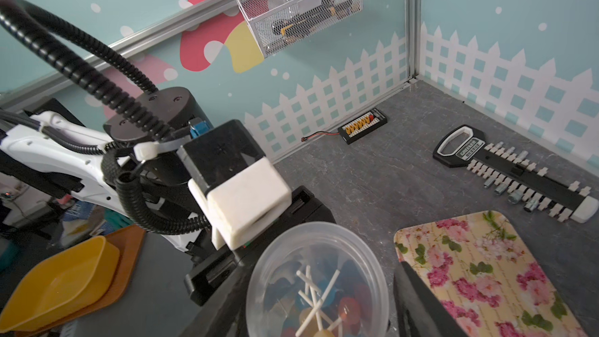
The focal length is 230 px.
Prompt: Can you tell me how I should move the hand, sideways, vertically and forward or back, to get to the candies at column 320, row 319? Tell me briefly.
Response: Move 0.0 cm to the left, 1.1 cm down and 0.7 cm back.

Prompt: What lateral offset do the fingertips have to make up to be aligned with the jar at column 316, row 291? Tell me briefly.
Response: Should be 0.2 cm to the left.

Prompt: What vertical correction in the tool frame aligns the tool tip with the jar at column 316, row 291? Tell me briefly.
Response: Around 0.6 cm down, I think.

